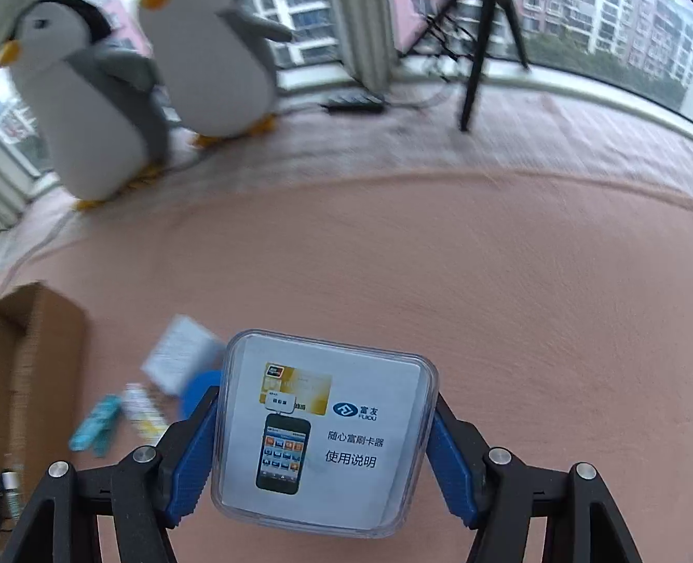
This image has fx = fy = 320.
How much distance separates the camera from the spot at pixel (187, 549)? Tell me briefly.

The depth is 5.3 inches.

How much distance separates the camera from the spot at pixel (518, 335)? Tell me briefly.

The depth is 7.1 inches.

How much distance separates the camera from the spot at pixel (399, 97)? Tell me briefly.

The depth is 12.5 inches.

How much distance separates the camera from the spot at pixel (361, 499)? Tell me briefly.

The depth is 3.2 inches.

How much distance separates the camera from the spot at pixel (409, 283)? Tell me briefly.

The depth is 8.2 inches.

